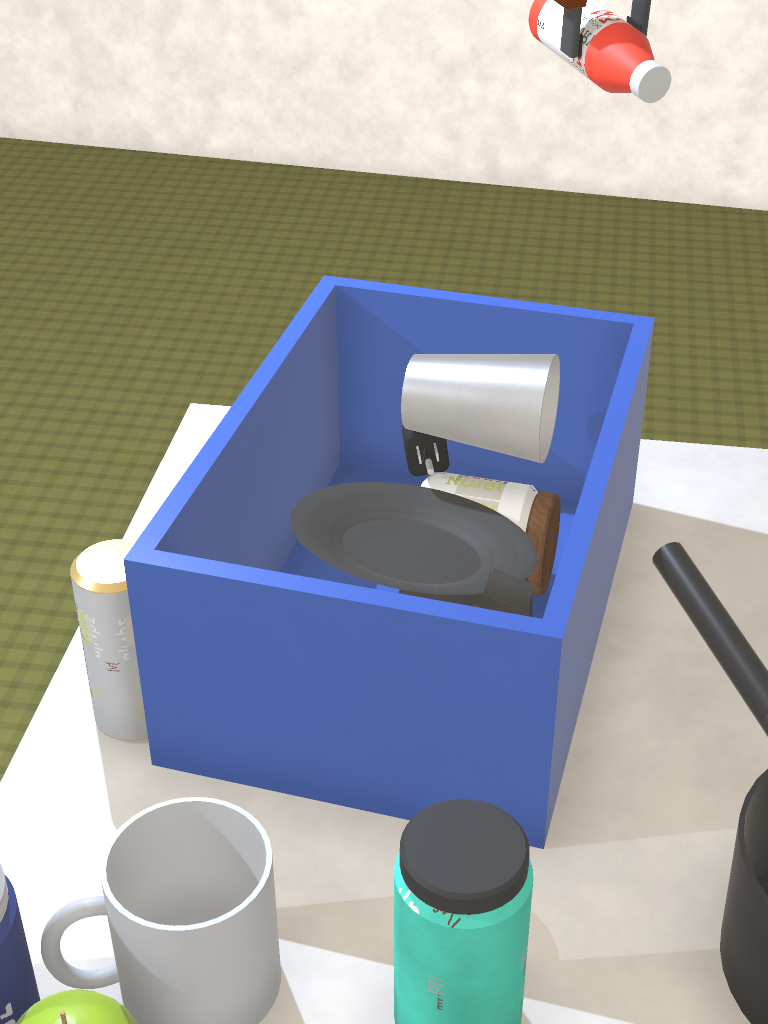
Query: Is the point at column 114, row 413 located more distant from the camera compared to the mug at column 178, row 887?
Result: yes
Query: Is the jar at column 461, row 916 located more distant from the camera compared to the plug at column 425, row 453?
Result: no
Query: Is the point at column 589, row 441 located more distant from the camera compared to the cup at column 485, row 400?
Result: yes
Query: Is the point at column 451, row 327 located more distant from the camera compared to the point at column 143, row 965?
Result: yes
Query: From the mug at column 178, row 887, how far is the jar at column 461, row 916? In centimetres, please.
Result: They're about 20.6 cm apart.
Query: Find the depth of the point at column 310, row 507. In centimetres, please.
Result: Roughly 98.1 cm from the viewpoint.
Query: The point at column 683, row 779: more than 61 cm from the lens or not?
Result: yes
